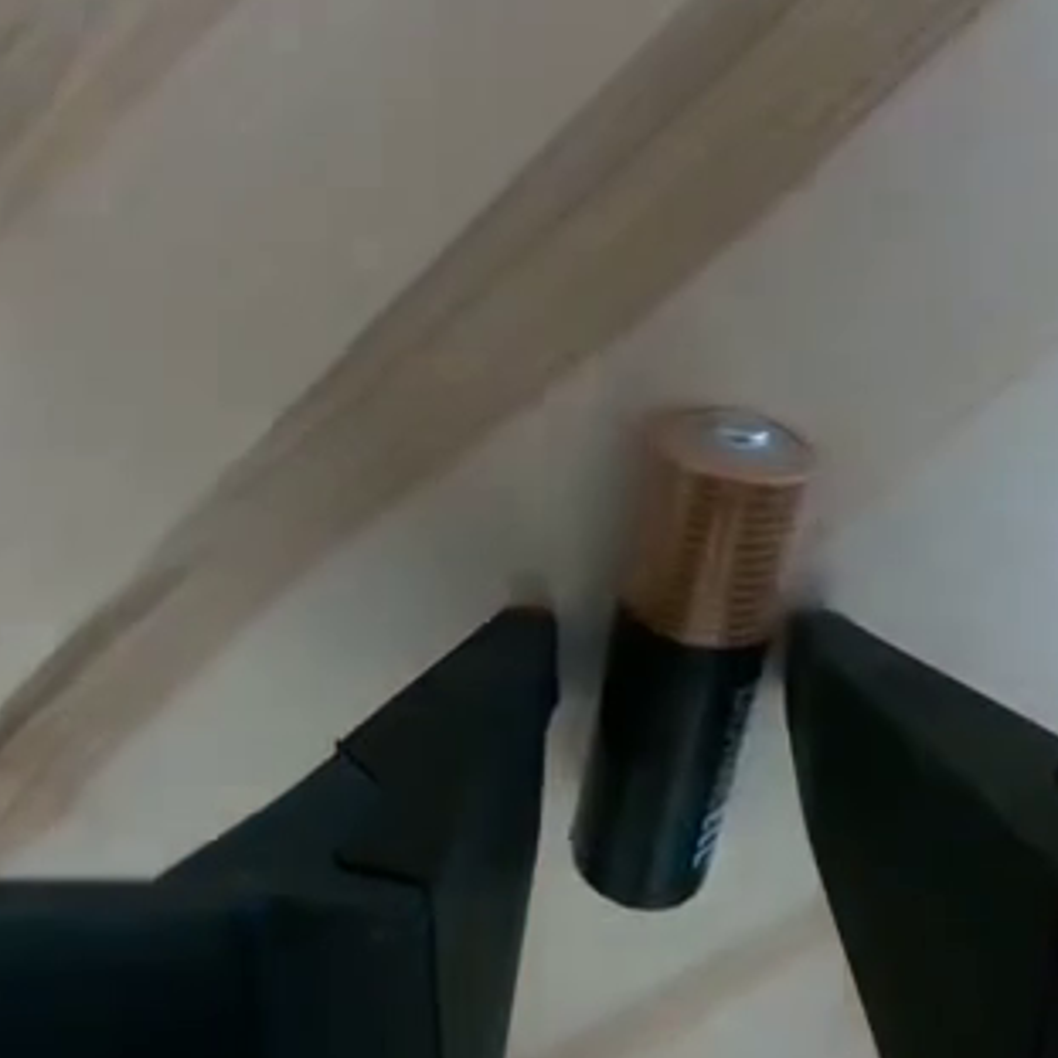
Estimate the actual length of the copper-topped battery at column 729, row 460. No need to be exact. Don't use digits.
two centimetres
